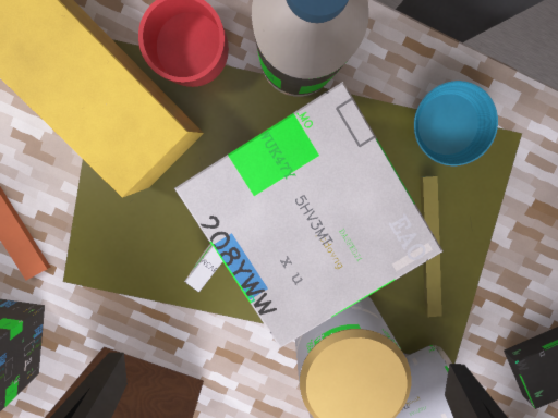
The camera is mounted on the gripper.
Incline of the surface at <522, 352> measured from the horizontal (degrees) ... 89°
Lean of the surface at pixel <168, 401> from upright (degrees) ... 0°
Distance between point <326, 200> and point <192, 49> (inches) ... 9.3 inches
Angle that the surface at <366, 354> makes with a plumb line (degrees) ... 90°
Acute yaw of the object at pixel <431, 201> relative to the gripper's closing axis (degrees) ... 84°
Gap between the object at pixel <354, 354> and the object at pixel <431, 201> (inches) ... 1.6 inches
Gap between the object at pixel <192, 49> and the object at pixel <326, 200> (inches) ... 2.4 inches
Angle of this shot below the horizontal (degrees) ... 82°
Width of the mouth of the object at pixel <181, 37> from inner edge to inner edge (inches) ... 2.2 inches
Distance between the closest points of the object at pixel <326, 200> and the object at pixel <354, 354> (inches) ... 1.8 inches
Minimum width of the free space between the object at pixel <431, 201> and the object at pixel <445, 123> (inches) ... 0.5 inches
